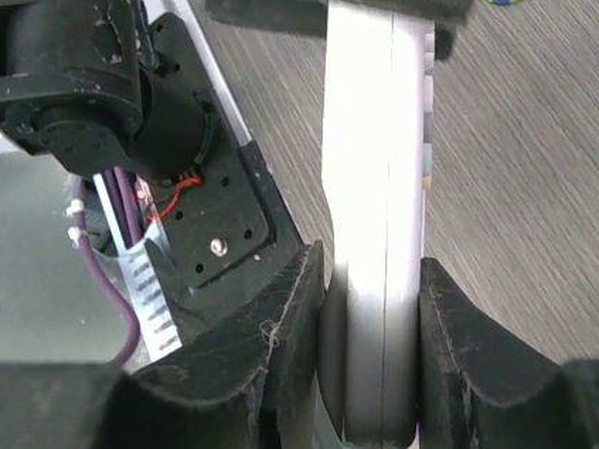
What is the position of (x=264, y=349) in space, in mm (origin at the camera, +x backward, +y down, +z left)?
(-88, 17, 5)

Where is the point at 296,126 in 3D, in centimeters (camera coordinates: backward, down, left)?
(-39.3, -6.3, 0.1)

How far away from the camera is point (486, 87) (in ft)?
1.090

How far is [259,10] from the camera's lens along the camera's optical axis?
185 millimetres

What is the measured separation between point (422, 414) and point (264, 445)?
0.158ft

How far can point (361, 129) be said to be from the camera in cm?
11.7

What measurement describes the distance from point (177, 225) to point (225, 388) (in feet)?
1.149

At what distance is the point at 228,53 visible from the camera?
43.2 centimetres

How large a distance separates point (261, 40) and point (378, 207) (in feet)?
1.084

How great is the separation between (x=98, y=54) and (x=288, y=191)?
0.135m

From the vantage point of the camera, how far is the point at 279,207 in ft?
1.269

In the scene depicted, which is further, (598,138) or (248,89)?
(248,89)

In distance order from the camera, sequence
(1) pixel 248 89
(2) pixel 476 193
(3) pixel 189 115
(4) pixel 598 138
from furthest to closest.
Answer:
(1) pixel 248 89, (3) pixel 189 115, (2) pixel 476 193, (4) pixel 598 138

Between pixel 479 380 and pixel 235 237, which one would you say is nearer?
pixel 479 380

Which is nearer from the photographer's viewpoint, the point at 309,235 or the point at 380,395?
the point at 380,395

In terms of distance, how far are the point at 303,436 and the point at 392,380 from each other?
1.9 cm

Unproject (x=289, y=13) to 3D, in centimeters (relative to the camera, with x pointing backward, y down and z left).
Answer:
(-18.3, -6.4, 0.3)

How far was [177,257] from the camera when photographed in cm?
41.0

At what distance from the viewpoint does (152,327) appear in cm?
41.8

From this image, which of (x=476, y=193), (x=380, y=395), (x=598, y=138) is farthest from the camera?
(x=476, y=193)

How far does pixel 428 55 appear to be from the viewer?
0.397 feet

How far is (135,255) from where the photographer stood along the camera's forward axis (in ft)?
1.432

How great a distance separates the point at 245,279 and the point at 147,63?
0.571 feet
